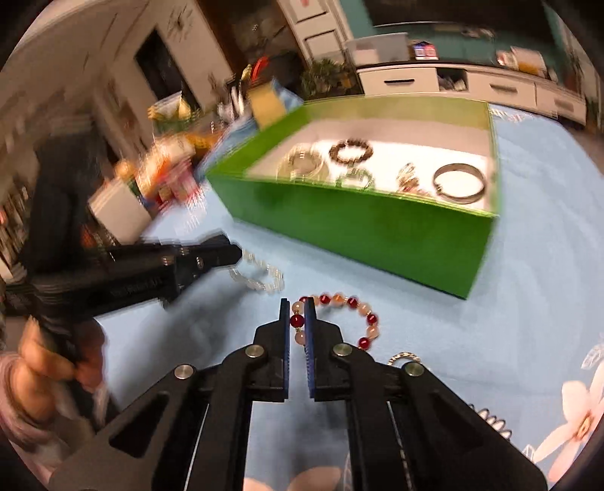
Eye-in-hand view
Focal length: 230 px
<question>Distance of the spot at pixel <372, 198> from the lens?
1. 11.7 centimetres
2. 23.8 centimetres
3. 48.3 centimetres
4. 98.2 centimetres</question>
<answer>1</answer>
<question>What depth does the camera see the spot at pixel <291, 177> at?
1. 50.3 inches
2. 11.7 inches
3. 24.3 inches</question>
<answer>2</answer>
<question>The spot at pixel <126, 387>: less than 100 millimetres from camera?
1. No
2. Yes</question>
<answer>1</answer>
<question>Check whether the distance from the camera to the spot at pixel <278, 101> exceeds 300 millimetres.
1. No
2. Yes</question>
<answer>2</answer>
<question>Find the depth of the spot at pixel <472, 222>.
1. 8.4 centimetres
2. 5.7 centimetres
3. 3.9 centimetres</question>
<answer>1</answer>
